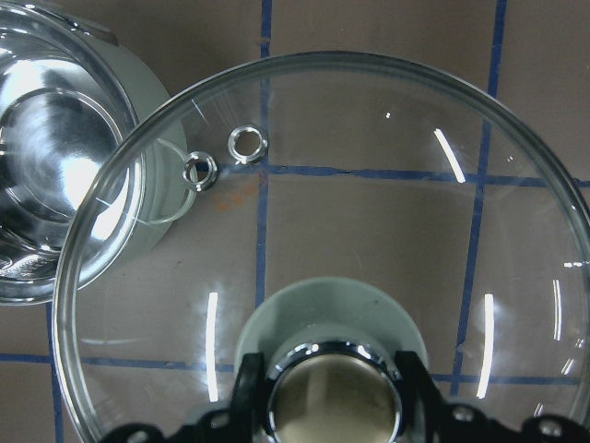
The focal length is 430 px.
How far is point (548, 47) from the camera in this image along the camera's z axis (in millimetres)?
436

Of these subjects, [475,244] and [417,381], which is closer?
[417,381]

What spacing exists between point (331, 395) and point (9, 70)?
0.430m

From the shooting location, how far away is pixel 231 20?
438mm

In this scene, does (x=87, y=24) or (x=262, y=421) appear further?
(x=87, y=24)

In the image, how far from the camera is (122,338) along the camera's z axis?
0.457 metres

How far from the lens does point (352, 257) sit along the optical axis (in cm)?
47.9

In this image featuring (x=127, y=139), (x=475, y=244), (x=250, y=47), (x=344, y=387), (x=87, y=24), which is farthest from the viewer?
(x=475, y=244)

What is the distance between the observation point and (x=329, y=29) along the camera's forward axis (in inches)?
17.24

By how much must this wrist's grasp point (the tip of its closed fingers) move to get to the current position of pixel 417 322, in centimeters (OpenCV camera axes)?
(12.5, 5.8, 33.0)

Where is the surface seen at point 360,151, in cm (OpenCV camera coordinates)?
(6.8, -7.5, 45.9)

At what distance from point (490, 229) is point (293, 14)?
31.0 cm

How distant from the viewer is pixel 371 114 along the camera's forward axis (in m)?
0.445

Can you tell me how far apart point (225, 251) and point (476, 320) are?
0.970 feet

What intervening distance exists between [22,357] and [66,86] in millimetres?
328

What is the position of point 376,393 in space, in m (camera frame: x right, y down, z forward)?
(0.024, 0.051, 0.127)

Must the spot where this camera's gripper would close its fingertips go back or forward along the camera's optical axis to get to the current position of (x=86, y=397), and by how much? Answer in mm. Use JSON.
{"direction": "forward", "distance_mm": 34}

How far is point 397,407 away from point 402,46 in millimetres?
398

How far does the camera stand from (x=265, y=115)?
1.349 feet

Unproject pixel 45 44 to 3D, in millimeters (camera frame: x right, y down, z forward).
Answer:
(-213, -150, 362)

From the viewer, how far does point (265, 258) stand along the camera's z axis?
0.482 meters

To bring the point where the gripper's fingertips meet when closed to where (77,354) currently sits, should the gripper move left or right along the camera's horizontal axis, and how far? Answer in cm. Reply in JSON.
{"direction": "left", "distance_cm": 11.2}

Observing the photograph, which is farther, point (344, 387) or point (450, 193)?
point (450, 193)

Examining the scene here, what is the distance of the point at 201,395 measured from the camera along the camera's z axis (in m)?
0.425

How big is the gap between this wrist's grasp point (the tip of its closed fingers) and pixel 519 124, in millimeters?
132

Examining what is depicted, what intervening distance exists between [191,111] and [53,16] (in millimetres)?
218

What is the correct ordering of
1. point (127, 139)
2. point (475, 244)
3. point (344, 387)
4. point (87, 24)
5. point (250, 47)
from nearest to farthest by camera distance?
1. point (344, 387)
2. point (127, 139)
3. point (87, 24)
4. point (250, 47)
5. point (475, 244)
